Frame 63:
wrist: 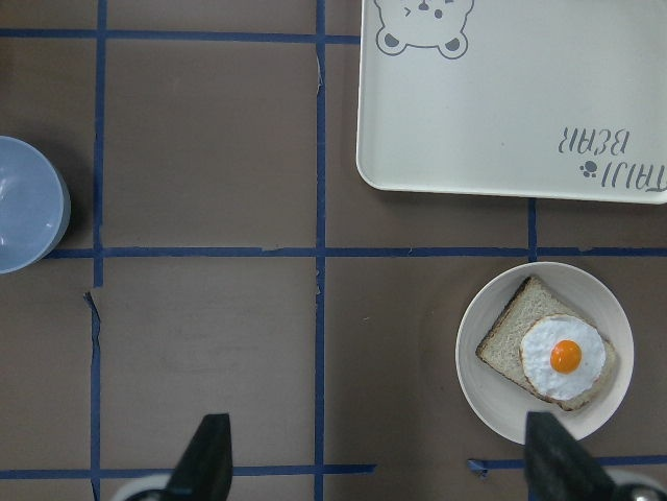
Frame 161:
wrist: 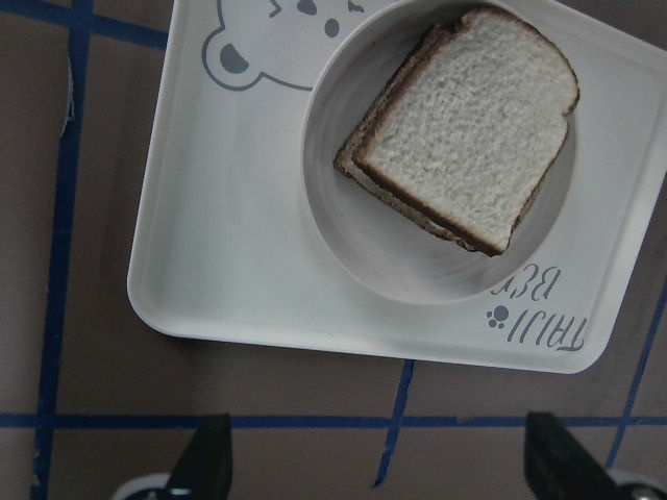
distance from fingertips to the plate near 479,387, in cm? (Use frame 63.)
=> 40.6 cm.
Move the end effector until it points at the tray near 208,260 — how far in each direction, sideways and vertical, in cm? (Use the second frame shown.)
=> 9.4 cm to the left, 3.5 cm up.
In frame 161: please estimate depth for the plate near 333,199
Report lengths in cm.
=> 31.1 cm.
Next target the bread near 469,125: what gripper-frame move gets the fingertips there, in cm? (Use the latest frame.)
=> 6.4 cm to the right, 11.7 cm up, 13.7 cm forward.
